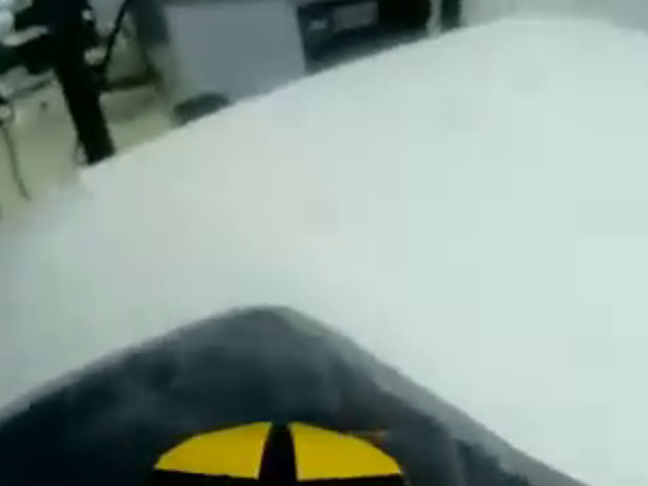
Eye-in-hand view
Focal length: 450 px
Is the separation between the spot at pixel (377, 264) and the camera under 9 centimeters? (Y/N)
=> N.
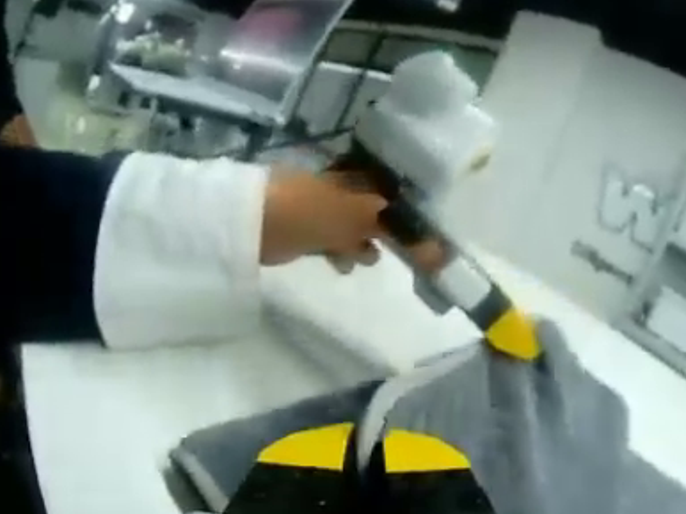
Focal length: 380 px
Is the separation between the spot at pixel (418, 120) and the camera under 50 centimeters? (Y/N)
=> Y.
